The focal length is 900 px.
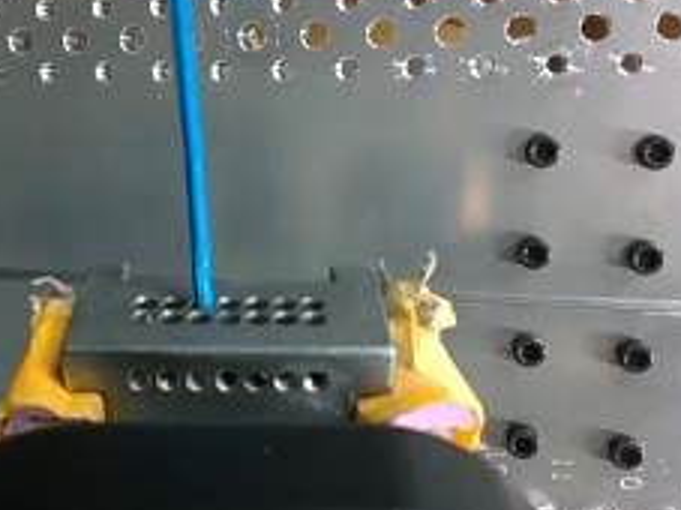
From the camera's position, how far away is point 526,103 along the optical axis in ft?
0.902

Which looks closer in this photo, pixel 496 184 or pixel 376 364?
pixel 376 364

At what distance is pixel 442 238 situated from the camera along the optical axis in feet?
0.940

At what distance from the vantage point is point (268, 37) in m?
0.281

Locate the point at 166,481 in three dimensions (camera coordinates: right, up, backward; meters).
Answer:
(-0.016, -0.020, -0.079)

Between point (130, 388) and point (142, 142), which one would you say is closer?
point (130, 388)

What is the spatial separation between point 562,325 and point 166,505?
22.5 cm

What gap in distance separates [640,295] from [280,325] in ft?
0.619

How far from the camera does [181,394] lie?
11.6 cm

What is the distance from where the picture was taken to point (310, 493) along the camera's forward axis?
0.260 feet

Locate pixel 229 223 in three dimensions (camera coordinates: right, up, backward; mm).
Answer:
(-37, 11, -295)

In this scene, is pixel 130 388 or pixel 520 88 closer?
pixel 130 388

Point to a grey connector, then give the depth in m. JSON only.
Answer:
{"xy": [223, 337], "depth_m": 0.116}

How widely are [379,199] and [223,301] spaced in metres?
0.167

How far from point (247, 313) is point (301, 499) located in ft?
0.149

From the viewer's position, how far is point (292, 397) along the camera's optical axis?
117 millimetres

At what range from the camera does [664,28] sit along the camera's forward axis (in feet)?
0.879

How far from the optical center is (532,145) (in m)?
0.273

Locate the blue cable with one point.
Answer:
[187, 100]
